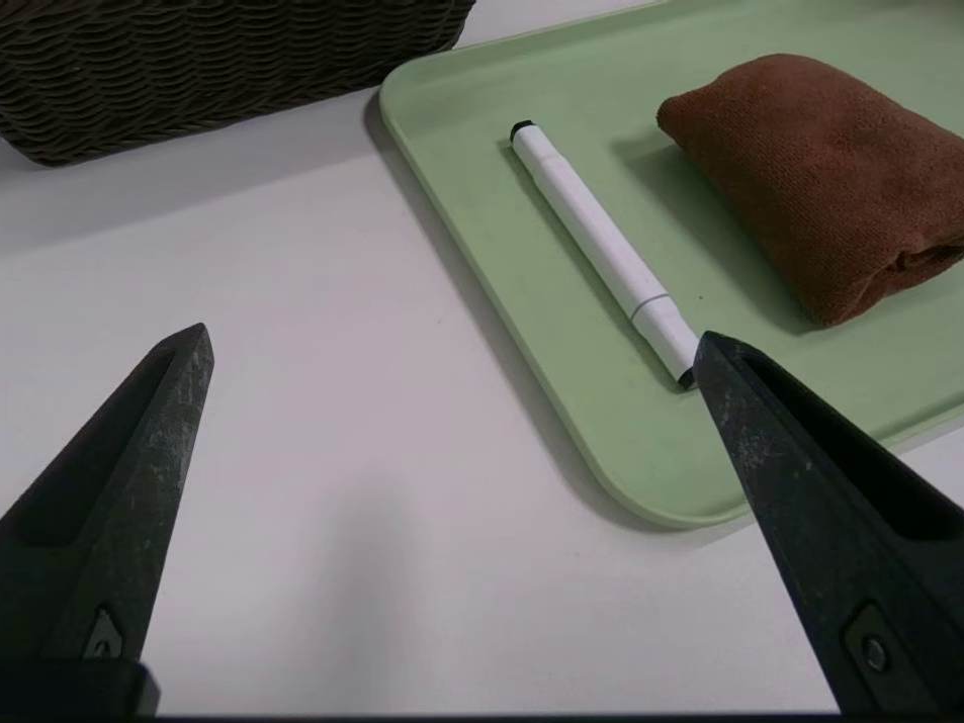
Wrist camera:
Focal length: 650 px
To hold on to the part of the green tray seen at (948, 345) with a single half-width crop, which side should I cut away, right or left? left
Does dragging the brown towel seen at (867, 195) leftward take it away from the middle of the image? no
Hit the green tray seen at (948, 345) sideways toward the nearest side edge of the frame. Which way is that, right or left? right
